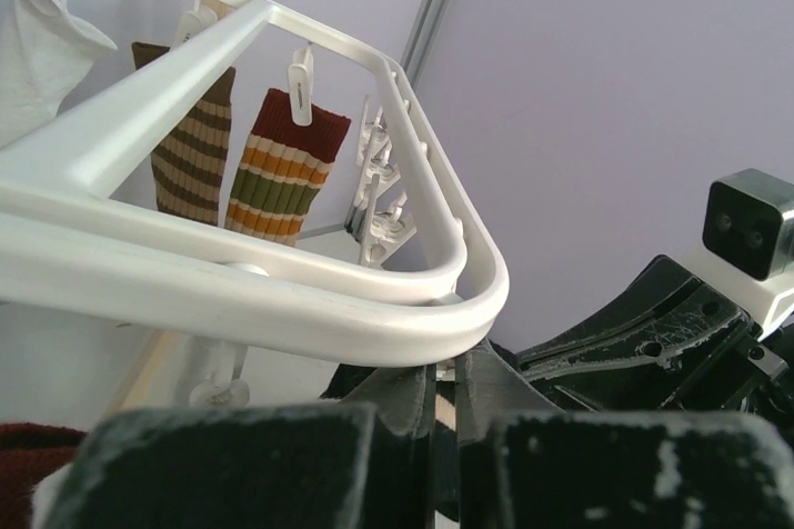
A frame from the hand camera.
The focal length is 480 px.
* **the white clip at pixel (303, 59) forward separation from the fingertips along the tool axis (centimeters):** 24.8
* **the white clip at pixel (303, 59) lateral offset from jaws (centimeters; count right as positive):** -10.5
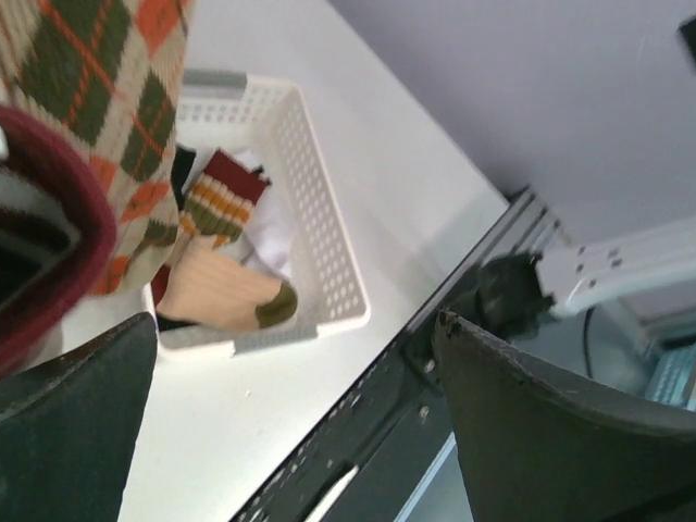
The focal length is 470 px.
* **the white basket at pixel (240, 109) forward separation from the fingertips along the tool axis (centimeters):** 40.4
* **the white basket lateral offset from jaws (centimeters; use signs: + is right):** -6.5
